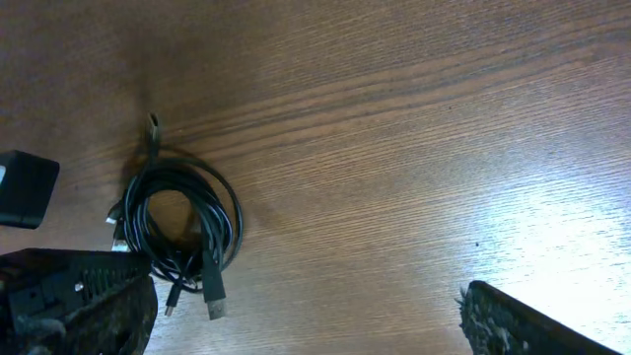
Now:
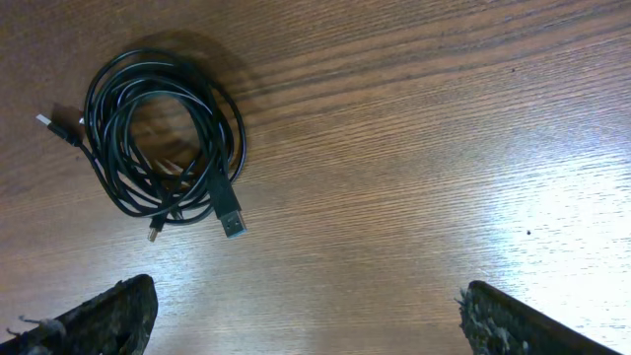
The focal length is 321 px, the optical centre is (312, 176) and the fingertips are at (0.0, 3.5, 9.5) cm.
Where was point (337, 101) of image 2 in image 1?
[309, 134]
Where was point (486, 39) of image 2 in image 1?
[426, 84]
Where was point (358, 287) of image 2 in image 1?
[333, 301]
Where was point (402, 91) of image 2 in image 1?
[362, 125]
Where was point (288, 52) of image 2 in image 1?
[267, 94]
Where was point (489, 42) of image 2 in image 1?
[429, 86]
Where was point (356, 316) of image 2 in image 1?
[332, 330]
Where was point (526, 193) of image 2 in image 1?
[472, 209]
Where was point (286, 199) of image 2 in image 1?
[266, 221]
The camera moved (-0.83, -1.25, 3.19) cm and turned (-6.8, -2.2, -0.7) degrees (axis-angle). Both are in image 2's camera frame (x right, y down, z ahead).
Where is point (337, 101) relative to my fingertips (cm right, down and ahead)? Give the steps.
In image 1: (309, 134)
Lens distortion: small
Corrected for the turn = (309, 134) rotated by (6.8, 2.2, 0.7) degrees = (322, 94)
Shift in x = 322 - 337 = -15 px
Pixels from centre = 322 - 312 = 10 px
Depth = (focal length · move right - pixels from centre · move ahead) / shift = (321 · (-0.83) - 10 · 3.19) / (-15) = (-266.43 - 31.9) / (-15) = -298.33 / (-15) = 19.9 cm
Right of the camera = (x - centre x) · depth / focal length = (337 - 312) · 19.9 / 321 = 1.5 cm
Down from the camera = (y - centre y) · depth / focal length = (101 - 176) · 19.9 / 321 = -4.6 cm
Offset = (right, down, depth) - fingertips = (1.5, -4.6, 19.9) - (0.0, 3.5, 9.5) = (1.5, -8.1, 10.4) cm
If I closed now, would that point be between the fingertips? no
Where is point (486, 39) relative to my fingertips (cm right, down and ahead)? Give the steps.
In image 1: (426, 84)
Lens distortion: small
Corrected for the turn = (426, 84) rotated by (6.8, 2.2, 0.7) degrees = (447, 41)
Shift in x = 447 - 486 = -39 px
Pixels from centre = 447 - 312 = 135 px
Depth = (focal length · move right - pixels from centre · move ahead) / shift = (321 · (-0.83) - 135 · 3.19) / (-39) = (-266.43 - 430.65) / (-39) = -697.08 / (-39) = 17.9 cm
Right of the camera = (x - centre x) · depth / focal length = (486 - 312) · 17.9 / 321 = 9.7 cm
Down from the camera = (y - centre y) · depth / focal length = (39 - 176) · 17.9 / 321 = -7.6 cm
Offset = (right, down, depth) - fingertips = (9.7, -7.6, 17.9) - (0.0, 3.5, 9.5) = (9.7, -11.1, 8.4) cm
If I closed now, would that point be between the fingertips? no
